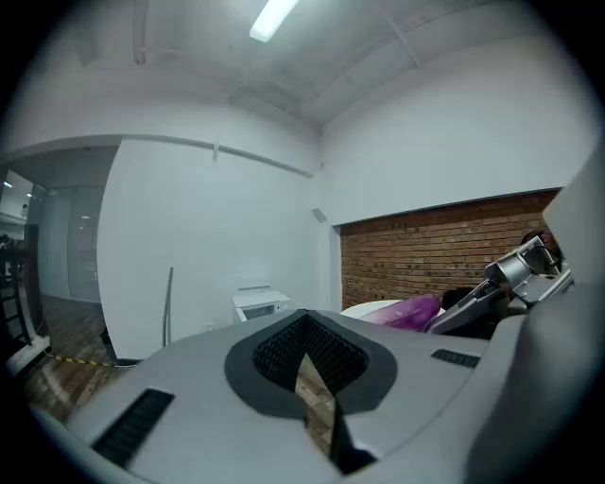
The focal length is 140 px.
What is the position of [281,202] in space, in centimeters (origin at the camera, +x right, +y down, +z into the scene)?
(-27.4, -44.3, 160.7)

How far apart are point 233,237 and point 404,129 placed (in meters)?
2.006

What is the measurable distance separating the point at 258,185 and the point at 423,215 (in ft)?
5.541

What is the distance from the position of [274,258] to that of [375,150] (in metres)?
1.621

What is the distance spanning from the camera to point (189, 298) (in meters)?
0.984

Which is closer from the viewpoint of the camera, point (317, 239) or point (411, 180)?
point (411, 180)

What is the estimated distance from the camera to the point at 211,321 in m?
1.064

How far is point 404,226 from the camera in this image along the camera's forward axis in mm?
1261

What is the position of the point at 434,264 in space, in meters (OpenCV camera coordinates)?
(1.170, 0.211, 1.023)

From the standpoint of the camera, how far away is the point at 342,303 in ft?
6.038

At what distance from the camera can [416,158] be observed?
100.1cm

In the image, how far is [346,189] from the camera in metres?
1.635

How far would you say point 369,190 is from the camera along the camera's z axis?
1.411m

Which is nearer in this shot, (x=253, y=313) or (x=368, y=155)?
(x=253, y=313)

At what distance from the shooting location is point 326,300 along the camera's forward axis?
5.909 ft

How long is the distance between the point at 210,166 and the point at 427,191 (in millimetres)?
1996

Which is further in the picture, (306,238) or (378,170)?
(306,238)

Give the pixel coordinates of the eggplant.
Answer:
(416, 309)
